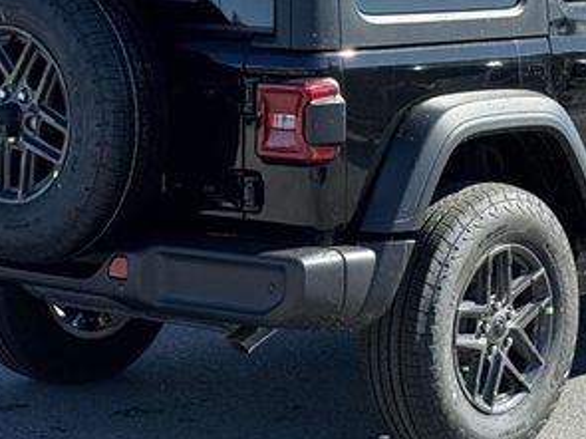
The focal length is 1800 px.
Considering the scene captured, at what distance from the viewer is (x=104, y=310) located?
527 centimetres

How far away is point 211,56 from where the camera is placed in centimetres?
507

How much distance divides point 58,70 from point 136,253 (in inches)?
21.5

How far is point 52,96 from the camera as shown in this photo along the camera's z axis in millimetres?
5077

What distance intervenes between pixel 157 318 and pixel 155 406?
120 cm

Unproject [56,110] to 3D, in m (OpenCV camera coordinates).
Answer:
(-0.66, -0.30, 5.07)

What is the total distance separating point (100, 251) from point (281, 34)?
79cm

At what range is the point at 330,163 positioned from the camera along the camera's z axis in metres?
4.92

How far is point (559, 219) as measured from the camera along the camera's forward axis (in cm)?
582

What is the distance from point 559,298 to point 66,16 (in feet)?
5.81

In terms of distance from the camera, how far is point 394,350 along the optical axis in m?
5.18

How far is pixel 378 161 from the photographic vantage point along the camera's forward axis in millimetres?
5046

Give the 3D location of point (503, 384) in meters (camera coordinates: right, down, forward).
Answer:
(0.65, 0.51, 5.56)

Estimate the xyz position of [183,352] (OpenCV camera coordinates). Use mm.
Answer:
(-416, 508, 6990)

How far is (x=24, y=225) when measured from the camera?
5.07m

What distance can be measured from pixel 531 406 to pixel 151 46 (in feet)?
5.32

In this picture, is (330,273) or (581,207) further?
(581,207)

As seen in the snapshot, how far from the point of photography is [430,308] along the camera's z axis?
202 inches

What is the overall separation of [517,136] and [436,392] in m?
0.88
